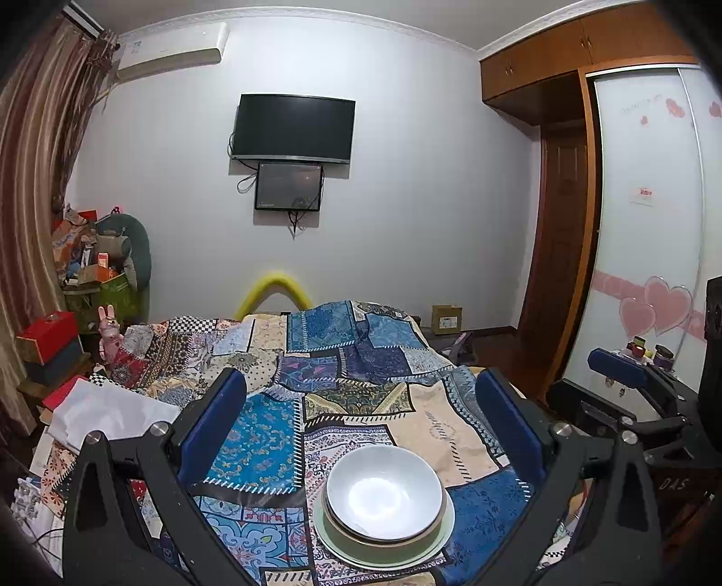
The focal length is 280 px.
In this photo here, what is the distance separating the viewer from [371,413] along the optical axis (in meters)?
0.544

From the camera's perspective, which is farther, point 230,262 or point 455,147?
point 455,147

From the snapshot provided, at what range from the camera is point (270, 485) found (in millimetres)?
345

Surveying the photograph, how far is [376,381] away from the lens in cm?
70.8

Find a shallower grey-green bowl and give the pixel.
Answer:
[388, 539]

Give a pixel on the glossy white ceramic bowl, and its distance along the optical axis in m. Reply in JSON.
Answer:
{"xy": [385, 492], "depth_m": 0.305}

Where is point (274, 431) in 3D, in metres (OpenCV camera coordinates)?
(-0.171, 0.273, 0.474)

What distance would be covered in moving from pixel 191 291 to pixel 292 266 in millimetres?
718

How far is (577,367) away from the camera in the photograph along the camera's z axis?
1131 millimetres

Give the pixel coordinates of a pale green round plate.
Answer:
(349, 546)

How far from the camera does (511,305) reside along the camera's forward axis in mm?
2362

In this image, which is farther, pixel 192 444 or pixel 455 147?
pixel 455 147

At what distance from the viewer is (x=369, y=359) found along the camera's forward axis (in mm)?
794

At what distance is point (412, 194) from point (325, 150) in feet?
2.174

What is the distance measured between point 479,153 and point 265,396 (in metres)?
2.178

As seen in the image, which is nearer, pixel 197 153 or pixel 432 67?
pixel 197 153

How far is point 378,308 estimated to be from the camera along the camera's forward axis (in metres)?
1.094

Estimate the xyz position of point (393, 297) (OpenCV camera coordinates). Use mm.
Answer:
(225, 44, 1987)

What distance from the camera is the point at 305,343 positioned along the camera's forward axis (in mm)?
955

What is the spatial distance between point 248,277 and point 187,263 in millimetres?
433

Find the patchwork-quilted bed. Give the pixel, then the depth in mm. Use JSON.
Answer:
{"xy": [451, 433], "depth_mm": 479}
